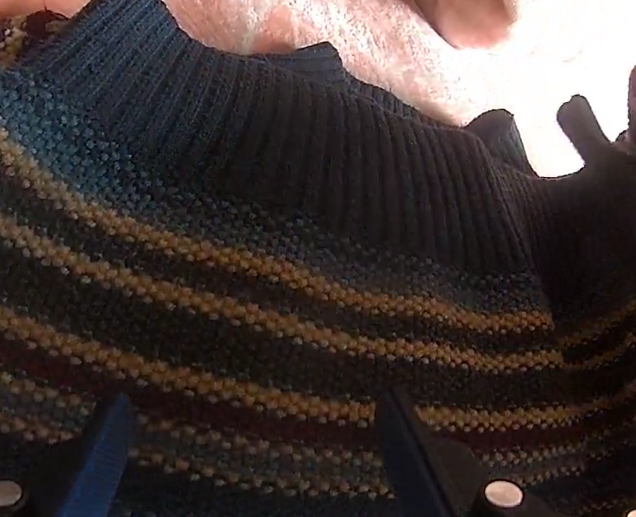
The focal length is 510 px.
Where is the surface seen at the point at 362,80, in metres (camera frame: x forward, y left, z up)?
(0.287, -0.028, 0.105)

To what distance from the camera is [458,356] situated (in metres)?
0.188

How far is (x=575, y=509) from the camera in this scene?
174 mm

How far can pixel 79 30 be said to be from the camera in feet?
0.497

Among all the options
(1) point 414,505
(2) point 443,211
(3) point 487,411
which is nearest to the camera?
(1) point 414,505

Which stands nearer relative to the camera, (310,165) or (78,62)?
(78,62)

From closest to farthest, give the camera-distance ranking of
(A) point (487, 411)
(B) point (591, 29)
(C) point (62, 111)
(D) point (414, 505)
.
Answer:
(D) point (414, 505), (C) point (62, 111), (A) point (487, 411), (B) point (591, 29)

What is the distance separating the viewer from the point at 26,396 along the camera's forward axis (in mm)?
119

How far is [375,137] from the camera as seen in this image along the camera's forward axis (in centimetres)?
21.4

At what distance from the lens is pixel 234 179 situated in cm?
17.7

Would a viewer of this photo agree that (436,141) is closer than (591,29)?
Yes

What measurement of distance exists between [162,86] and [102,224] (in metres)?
0.058

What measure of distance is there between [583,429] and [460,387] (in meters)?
0.071

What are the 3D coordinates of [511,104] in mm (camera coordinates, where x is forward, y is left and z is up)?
(395, -166, 129)

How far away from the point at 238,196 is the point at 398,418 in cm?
10.0

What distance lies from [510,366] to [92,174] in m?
0.173

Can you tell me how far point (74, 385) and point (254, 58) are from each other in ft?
0.578

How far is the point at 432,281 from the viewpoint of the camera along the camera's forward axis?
19.9 cm

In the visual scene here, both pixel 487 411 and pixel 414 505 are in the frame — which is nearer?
pixel 414 505

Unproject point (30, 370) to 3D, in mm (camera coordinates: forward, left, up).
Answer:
(122, 79, -31)

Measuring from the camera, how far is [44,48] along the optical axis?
0.461 ft

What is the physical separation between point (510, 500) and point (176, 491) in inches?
3.72

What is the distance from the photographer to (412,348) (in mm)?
182
